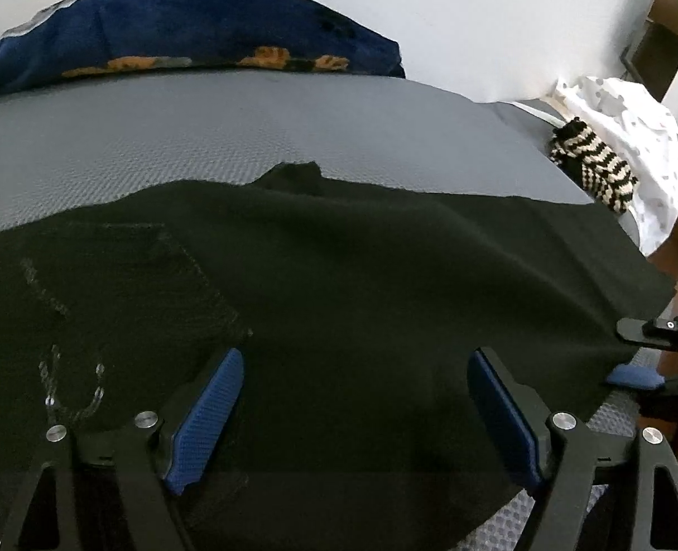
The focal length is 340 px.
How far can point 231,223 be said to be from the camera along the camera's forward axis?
0.16 meters

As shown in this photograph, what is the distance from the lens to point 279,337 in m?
0.14

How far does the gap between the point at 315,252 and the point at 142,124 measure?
0.22m

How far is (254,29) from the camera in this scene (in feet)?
1.13

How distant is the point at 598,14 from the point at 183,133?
1.26 metres

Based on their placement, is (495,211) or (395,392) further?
(495,211)

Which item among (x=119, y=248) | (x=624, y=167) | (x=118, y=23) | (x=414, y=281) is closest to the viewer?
(x=119, y=248)

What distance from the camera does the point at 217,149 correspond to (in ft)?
0.82

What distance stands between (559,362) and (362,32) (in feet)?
1.71

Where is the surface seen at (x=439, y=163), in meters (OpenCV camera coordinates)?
(0.108, -0.120, 0.343)

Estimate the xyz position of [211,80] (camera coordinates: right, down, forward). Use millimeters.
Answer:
(-156, -230, 343)

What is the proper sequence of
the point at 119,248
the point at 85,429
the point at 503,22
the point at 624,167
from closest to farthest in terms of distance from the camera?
the point at 85,429
the point at 119,248
the point at 503,22
the point at 624,167

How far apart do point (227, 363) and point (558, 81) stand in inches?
46.62

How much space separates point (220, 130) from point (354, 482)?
28.2 cm

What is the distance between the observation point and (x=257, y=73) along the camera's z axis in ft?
1.27

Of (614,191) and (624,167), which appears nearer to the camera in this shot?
(614,191)

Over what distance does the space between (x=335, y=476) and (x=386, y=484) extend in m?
0.02

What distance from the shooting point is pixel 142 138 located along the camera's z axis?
0.779ft

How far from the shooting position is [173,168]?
22.3 cm

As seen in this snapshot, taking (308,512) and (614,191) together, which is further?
(614,191)

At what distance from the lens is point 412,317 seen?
161 mm

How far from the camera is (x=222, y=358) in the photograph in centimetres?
10.3

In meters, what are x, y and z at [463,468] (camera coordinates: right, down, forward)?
(0.049, 0.079, 0.116)
